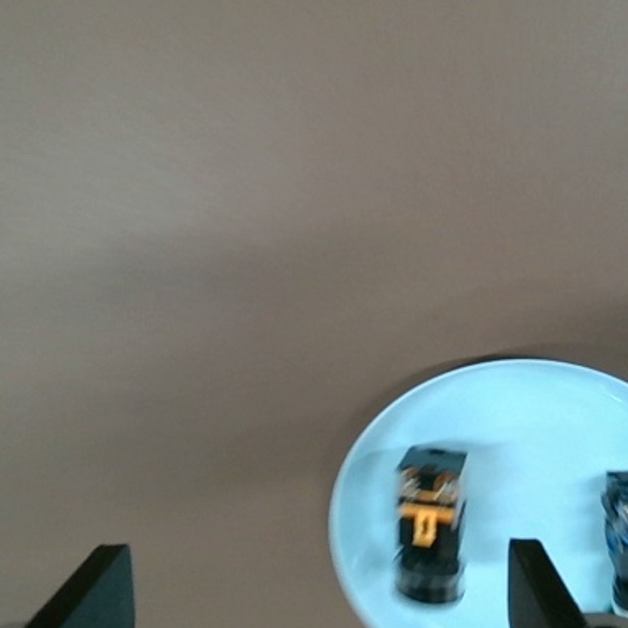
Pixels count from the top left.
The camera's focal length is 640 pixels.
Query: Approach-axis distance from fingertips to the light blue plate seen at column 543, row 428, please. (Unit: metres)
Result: 0.132 metres.
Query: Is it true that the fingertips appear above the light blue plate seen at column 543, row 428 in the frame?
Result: No.
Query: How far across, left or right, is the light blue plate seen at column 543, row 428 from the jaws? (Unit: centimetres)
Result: 9.4 centimetres to the right.
